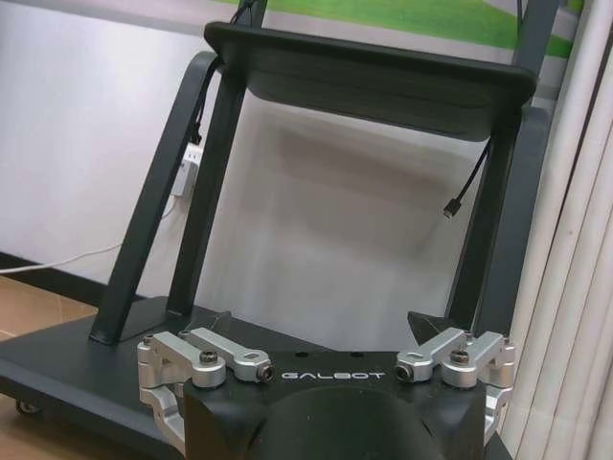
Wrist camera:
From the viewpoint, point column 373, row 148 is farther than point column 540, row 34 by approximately 18.6 cm.
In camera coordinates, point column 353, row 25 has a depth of 81.5 cm.
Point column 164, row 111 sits 88.7 cm from the camera.
